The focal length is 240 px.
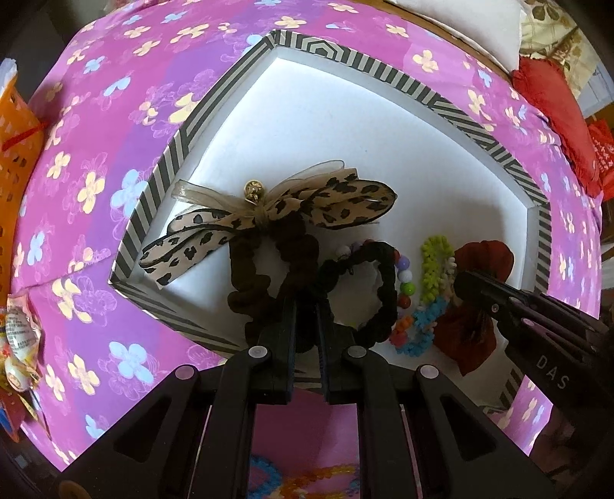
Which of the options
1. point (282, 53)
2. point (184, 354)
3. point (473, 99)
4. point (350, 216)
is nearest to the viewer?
point (350, 216)

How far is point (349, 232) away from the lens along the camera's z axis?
0.502 ft

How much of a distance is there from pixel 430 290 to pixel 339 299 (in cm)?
6.7

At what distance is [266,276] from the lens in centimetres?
13.0

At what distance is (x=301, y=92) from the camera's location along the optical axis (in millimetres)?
161

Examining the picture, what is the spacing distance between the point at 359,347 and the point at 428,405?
34 millimetres

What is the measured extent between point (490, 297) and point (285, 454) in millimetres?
180

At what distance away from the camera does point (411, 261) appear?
15.6cm

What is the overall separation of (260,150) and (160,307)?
12.1 centimetres

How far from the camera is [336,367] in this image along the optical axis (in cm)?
7.4

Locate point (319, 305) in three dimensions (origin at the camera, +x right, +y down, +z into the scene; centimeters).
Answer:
(0.7, 2.6, 11.3)

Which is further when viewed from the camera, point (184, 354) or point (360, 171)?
point (360, 171)

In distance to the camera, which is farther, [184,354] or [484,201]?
[484,201]

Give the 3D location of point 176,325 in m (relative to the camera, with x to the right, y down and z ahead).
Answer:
(-0.066, 0.038, 0.107)

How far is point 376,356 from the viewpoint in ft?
0.24

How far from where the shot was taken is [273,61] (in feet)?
0.53

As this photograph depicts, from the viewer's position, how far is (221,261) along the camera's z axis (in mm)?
142
